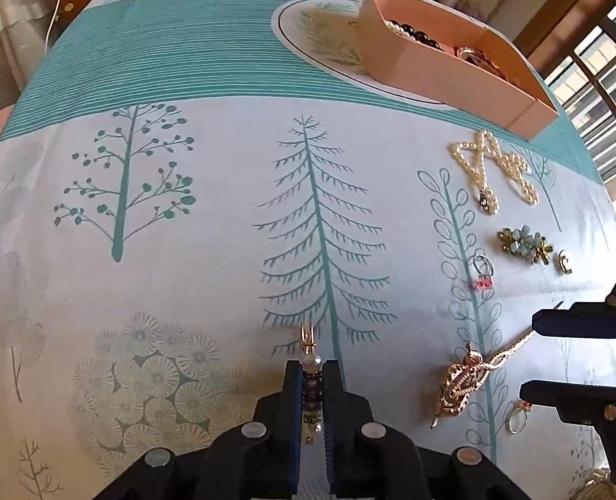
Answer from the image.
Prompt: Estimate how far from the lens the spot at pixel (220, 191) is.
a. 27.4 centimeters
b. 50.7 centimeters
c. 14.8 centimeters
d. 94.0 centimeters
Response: c.

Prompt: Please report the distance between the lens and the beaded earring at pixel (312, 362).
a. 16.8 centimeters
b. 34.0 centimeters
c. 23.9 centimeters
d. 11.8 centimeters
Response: d.

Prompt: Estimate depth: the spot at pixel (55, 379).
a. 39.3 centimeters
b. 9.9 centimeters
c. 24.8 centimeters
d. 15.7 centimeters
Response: b.

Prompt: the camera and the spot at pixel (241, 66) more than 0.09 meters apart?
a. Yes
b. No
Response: a.

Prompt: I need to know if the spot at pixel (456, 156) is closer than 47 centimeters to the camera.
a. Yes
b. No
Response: a.

